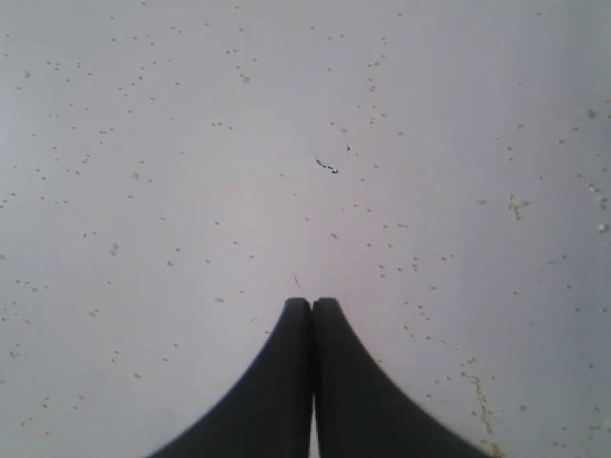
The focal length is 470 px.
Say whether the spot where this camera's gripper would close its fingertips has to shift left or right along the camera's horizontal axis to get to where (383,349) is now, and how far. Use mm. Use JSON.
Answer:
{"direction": "right", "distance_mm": 43}

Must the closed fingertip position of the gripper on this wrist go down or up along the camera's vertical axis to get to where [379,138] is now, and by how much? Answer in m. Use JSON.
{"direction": "up", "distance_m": 0.072}

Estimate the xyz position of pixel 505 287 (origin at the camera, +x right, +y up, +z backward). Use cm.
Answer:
(10.8, -4.3, -25.4)

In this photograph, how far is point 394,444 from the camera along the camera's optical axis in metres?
0.061

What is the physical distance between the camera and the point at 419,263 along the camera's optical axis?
0.264m

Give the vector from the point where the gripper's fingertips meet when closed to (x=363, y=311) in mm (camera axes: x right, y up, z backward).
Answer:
(32, -28, -150)

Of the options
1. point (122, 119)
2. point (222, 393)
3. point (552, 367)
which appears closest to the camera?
point (552, 367)

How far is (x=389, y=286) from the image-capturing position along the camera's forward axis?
0.267 metres

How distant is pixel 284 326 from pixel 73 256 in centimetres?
26.1

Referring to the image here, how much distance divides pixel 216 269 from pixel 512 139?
0.186 metres

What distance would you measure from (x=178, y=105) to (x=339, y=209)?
124 millimetres

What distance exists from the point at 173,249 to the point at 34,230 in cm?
10.2

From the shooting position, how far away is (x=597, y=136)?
0.809ft

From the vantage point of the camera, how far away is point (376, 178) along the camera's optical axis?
27.1 centimetres

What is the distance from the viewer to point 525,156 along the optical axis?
0.254 meters

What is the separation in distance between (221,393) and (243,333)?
0.128 ft

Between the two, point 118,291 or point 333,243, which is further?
point 118,291

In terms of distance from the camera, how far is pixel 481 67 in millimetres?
261

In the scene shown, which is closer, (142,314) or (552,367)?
(552,367)

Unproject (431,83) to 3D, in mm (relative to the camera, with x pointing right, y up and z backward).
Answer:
(72, 70, -267)

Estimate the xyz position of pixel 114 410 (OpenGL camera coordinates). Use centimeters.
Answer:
(-12.1, -12.9, -30.3)

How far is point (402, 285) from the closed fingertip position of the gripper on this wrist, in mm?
156

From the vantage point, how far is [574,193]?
0.814ft

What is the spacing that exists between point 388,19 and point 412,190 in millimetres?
100

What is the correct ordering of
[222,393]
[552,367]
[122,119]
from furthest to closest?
[122,119], [222,393], [552,367]

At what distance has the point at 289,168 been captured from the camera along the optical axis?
0.283 metres
